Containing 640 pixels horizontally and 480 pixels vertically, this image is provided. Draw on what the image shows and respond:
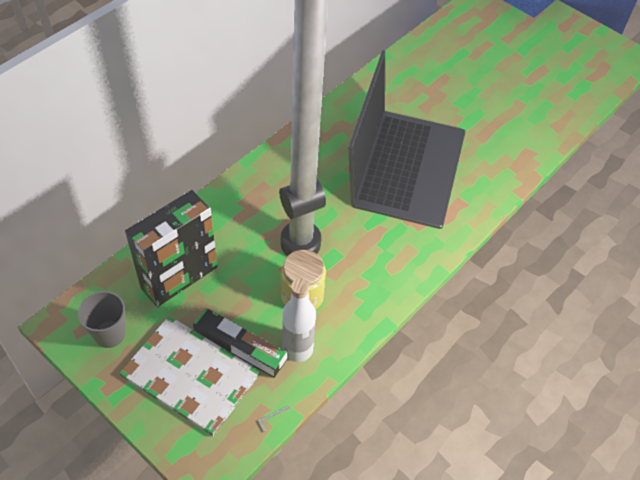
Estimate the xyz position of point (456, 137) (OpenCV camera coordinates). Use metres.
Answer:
(0.322, -0.242, 1.875)

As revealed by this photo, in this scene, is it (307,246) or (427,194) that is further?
(427,194)

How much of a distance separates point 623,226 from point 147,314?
5.346 feet

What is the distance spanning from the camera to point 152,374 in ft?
4.909

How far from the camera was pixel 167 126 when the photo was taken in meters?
1.845

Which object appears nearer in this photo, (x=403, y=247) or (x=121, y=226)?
(x=403, y=247)

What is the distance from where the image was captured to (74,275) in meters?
1.914

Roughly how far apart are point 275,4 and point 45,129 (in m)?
0.643

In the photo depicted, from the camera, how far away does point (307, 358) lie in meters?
1.540

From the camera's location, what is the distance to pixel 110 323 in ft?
5.132

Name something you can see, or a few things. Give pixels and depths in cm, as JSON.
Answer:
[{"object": "bottle", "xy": [298, 323], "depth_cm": 141.9}, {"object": "laptop", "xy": [401, 161], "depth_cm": 182.4}]

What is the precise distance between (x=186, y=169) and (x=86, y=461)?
78.7 cm

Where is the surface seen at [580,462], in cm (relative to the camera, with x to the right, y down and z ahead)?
(68.2, 58.2, 208.1)

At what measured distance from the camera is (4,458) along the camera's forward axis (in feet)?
6.644

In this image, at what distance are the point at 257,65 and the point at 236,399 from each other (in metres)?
0.887

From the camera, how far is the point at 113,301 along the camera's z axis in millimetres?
1518

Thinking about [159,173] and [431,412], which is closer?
[159,173]

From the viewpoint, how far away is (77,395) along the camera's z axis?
6.991ft
